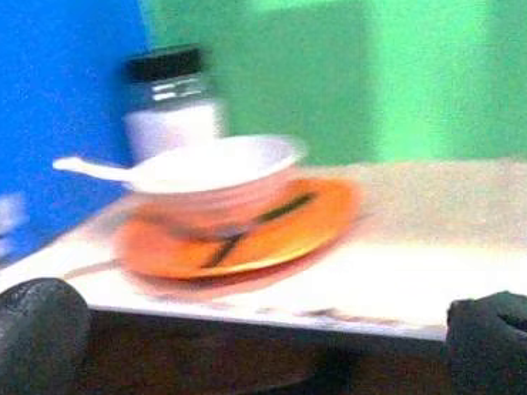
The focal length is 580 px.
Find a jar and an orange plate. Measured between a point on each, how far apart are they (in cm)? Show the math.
Jar: pixel (173, 107), depth ~ 64.2 cm
Orange plate: pixel (242, 221), depth ~ 49.5 cm
Gap in the image plane ~ 15.6 cm
Depth gap = 64.2 - 49.5 = 14.7 cm
Straight-line distance = sqrt(gap in the image plane**2 + depth gap**2) = sqrt(15.6**2 + 14.7**2) = 21.4 cm
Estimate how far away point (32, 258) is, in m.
0.57
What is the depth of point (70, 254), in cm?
56.8
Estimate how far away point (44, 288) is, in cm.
9.0
